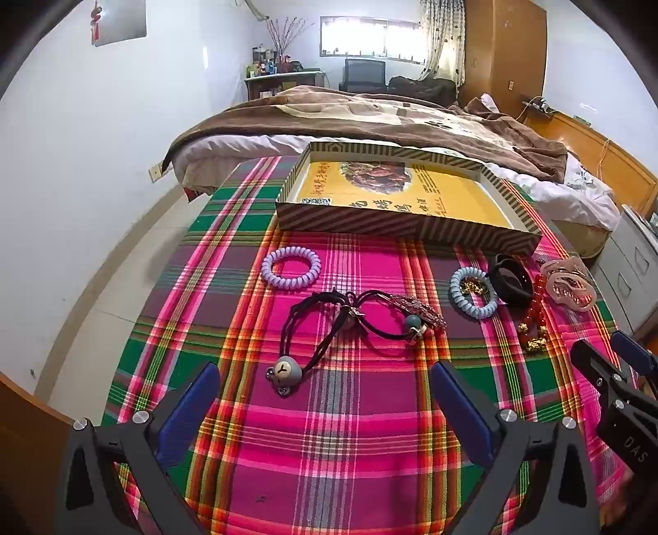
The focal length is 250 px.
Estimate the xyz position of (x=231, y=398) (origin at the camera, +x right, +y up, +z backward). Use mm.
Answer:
(-64, -75, -152)

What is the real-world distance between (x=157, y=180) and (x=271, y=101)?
852 millimetres

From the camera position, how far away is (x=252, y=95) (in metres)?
1.989

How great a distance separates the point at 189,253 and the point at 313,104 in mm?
943

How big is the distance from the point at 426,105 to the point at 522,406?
7.061 ft

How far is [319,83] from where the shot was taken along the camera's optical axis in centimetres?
196.4

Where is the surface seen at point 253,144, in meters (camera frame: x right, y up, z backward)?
(-0.215, 0.423, -0.636)

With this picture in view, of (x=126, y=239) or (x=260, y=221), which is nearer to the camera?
(x=260, y=221)

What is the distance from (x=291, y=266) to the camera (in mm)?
235

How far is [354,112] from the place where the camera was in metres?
0.911

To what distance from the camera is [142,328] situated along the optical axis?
0.608 ft

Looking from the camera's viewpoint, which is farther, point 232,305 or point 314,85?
point 314,85

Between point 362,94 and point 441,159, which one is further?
point 362,94

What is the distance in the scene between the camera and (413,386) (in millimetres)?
157

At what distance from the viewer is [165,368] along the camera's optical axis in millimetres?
163

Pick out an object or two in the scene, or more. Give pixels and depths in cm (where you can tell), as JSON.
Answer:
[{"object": "bear charm", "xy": [288, 371], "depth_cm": 15.3}, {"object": "yellow floor", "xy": [404, 195], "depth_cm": 31.8}, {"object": "purple coil tie", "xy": [291, 268]}]

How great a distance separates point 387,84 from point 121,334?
118.25 inches

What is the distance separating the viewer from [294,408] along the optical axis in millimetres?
149
